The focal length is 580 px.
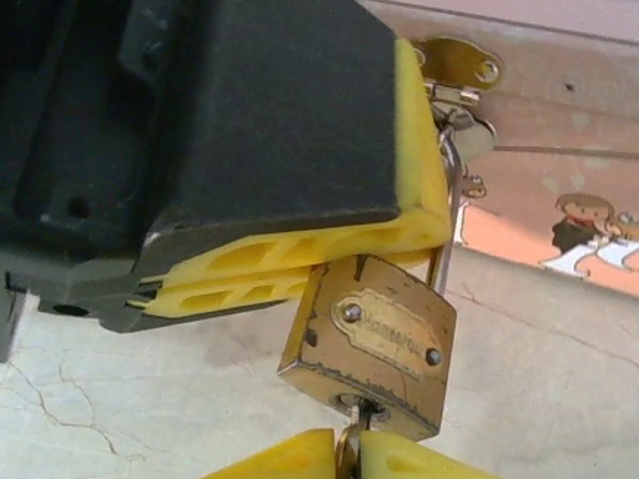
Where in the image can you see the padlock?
(370, 345)

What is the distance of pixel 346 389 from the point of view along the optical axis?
0.299 ft

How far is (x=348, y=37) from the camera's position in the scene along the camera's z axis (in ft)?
0.31

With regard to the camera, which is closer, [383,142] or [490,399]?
[383,142]

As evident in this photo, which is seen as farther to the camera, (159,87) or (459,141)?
(459,141)

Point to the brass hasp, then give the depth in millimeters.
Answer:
(459, 64), 135 millimeters

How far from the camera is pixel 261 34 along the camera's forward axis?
0.09m

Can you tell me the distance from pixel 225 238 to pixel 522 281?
13.0 centimetres

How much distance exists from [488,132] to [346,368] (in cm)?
7.9

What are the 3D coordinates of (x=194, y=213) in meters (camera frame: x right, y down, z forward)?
(-0.015, -0.003, 0.072)

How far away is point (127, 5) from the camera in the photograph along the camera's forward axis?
0.275 feet

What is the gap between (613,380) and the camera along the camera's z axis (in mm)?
160

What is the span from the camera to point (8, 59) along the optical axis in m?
0.07

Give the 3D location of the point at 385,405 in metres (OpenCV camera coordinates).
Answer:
(0.011, 0.027, 0.094)

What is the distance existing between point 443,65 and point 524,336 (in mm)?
84

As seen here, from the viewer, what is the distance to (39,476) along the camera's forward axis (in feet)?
0.54

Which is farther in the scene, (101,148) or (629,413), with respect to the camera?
(629,413)

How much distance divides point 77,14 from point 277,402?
0.392 ft

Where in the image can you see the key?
(348,436)

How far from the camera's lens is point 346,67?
9.3 cm
